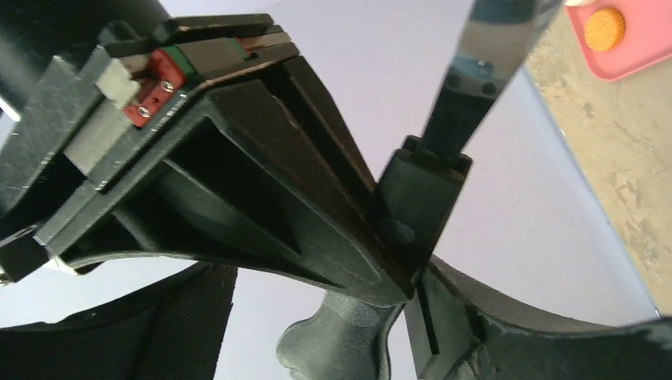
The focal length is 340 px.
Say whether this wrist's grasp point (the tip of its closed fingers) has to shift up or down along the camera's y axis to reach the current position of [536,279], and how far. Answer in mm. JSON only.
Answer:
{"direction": "down", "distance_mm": 114}

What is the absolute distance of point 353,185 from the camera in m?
0.107

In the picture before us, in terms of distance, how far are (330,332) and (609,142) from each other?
516 millimetres

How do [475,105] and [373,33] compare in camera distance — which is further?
[373,33]

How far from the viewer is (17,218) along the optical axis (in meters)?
0.101

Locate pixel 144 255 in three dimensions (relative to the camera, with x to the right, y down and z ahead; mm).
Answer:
(-62, 20, 107)

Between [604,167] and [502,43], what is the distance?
1.771ft

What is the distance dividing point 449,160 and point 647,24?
1.440ft

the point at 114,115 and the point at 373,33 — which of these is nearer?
the point at 114,115

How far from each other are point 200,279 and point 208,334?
0.064 feet

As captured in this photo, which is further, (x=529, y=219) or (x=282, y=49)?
(x=529, y=219)

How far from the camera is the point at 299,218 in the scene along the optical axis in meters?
0.097

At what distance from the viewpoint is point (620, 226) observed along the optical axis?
19.57 inches

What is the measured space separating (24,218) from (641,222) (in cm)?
62.0

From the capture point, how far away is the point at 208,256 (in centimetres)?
10.6

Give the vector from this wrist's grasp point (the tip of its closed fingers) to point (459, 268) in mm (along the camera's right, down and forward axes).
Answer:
(202, 99, 411)

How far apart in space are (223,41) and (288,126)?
0.026m

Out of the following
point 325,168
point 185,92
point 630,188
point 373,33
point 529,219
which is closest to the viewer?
point 185,92

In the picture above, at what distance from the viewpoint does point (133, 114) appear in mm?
72

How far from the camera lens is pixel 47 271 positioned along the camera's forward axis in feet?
1.924

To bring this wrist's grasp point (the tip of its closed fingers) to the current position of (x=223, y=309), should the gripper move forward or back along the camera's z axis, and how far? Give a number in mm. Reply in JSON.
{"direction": "back", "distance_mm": 24}

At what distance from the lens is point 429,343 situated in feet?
0.348

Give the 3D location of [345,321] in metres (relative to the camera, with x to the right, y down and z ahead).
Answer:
(0.002, 0.046, 0.123)

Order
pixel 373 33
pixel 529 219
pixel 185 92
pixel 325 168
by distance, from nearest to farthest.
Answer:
pixel 185 92 < pixel 325 168 < pixel 529 219 < pixel 373 33

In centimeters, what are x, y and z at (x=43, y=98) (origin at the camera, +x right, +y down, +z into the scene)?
(-6.5, -2.1, 7.3)

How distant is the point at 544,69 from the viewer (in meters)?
0.537

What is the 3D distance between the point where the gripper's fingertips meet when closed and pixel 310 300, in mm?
442
